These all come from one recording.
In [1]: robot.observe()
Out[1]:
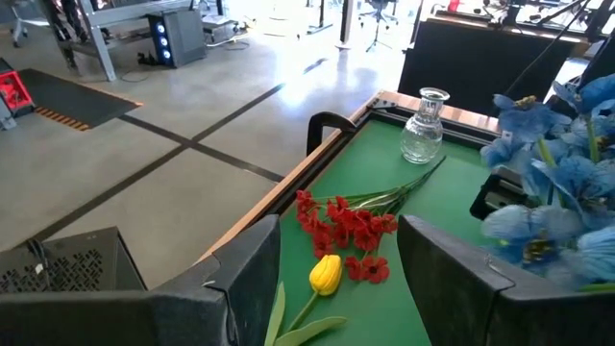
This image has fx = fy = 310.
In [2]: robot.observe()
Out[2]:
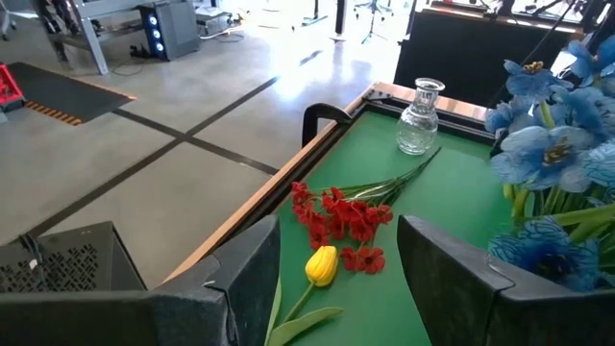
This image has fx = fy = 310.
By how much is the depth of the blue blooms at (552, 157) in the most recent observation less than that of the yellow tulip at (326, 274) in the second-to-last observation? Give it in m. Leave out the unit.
0.255

